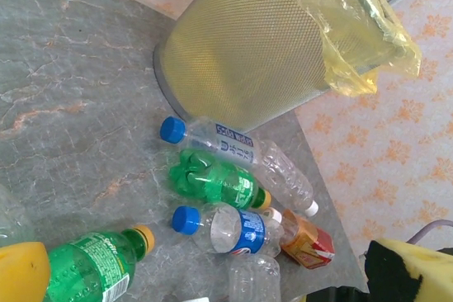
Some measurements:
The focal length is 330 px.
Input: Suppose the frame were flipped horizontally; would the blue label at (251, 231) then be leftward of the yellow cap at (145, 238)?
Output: Yes
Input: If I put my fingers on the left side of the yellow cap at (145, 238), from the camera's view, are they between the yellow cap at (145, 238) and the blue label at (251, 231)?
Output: No
